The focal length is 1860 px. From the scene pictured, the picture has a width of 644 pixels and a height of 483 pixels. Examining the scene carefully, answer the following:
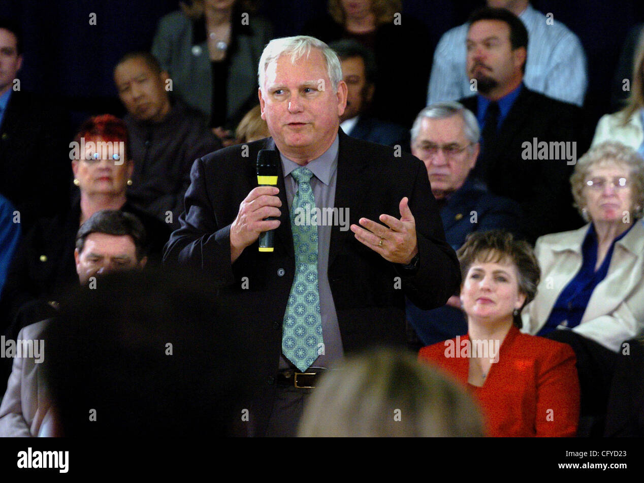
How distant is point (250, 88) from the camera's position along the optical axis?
28.4 ft

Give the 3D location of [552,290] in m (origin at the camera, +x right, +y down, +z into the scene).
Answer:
(0.88, 0.19, 7.06)

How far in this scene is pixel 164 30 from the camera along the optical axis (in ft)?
29.4

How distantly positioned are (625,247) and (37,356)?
3255 mm

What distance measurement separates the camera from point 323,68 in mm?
4469

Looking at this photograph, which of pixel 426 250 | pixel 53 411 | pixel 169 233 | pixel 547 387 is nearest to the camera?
pixel 53 411

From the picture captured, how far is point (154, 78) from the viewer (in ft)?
27.3

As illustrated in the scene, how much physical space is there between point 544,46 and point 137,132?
1850mm

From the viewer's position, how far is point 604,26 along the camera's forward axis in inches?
358

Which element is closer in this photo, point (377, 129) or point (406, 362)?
point (406, 362)

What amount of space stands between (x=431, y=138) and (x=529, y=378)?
177 cm

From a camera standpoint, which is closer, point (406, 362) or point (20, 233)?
point (406, 362)

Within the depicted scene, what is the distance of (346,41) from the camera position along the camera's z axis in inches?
316

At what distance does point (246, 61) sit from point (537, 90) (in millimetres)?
1384

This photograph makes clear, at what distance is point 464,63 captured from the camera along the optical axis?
27.1 ft

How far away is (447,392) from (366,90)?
605cm

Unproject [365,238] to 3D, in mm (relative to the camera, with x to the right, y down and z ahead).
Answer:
(97, -6, 4105)

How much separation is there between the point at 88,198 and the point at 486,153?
1672 millimetres

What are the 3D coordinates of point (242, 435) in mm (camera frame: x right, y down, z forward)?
(-100, 243, 2330)

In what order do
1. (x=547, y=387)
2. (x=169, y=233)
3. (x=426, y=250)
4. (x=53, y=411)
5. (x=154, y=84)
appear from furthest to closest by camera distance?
1. (x=154, y=84)
2. (x=169, y=233)
3. (x=547, y=387)
4. (x=426, y=250)
5. (x=53, y=411)

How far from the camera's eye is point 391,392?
2037 millimetres

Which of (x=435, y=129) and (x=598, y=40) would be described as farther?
(x=598, y=40)

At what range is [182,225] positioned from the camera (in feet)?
15.4
